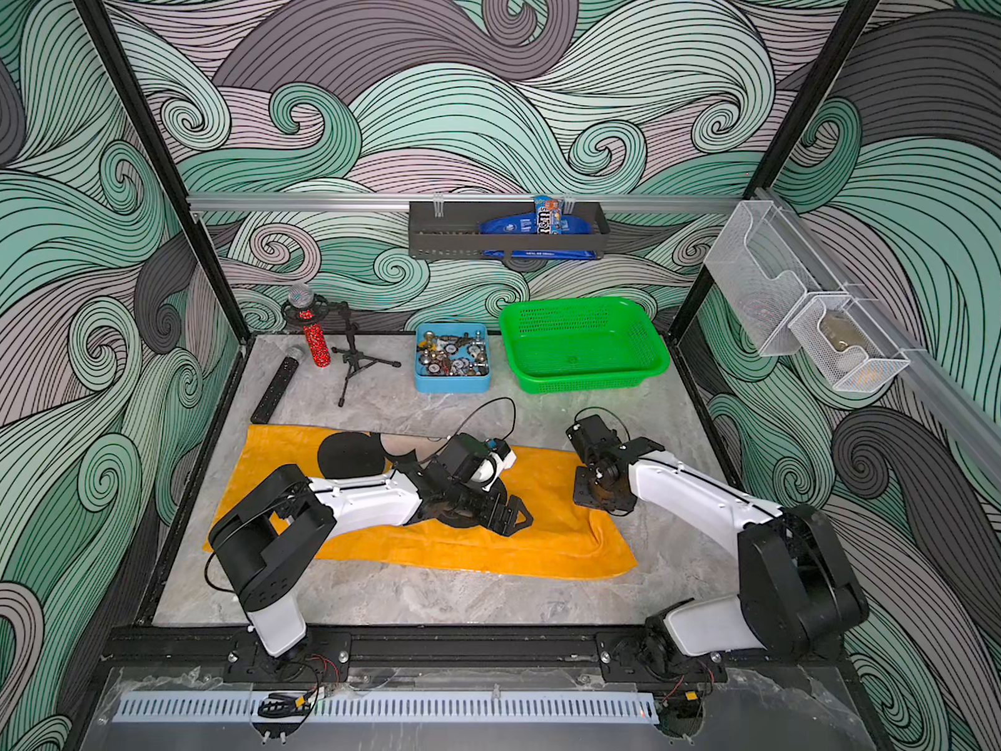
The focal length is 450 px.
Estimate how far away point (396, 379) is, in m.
1.146
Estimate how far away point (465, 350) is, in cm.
120.8
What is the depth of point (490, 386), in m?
1.119
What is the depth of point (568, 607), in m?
0.801
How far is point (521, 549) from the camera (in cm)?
86.1
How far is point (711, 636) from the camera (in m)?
0.569
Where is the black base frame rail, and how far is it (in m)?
(619, 649), 0.736 m
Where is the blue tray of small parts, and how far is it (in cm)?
(454, 358), 117.4 cm
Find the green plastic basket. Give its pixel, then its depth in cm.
(609, 345), 120.5 cm
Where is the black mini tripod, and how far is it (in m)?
(355, 360), 1.093 m
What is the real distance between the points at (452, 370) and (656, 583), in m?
0.615
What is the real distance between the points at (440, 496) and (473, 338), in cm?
61.2
